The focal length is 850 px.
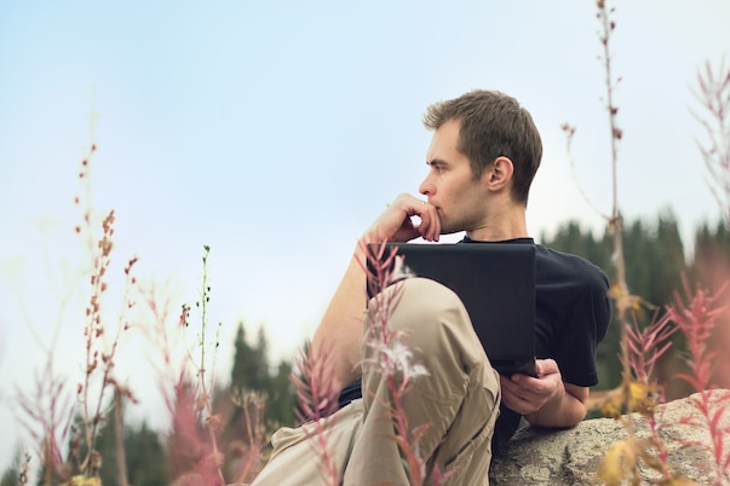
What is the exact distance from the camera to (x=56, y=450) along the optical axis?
1476 mm

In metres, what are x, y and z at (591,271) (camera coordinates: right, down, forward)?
(0.90, 0.11, 3.37)

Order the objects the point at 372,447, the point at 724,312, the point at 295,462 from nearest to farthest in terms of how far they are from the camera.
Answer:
the point at 724,312
the point at 372,447
the point at 295,462

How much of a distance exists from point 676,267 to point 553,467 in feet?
68.4

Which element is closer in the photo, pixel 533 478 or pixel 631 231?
pixel 533 478

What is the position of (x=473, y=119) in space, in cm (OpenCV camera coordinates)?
(48, -55, 376)

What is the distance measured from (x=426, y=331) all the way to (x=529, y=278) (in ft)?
1.59

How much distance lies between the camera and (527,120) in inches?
152

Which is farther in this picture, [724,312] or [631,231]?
[631,231]

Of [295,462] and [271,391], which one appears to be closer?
[295,462]

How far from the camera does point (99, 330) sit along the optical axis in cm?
191

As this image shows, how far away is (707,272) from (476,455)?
3.09 ft

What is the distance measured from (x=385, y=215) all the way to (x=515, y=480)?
1190 mm

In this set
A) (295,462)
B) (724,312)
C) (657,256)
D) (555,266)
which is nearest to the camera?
(724,312)

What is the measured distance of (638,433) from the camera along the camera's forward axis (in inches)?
140

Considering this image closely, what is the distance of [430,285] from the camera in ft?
7.05

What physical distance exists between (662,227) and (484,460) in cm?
2820

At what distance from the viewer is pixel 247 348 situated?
28381 millimetres

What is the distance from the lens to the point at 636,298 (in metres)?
1.34

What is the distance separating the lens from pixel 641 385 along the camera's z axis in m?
1.39

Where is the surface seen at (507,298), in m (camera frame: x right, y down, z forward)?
(0.40, 0.16, 2.40)

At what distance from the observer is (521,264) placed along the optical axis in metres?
2.41

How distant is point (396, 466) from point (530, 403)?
79cm
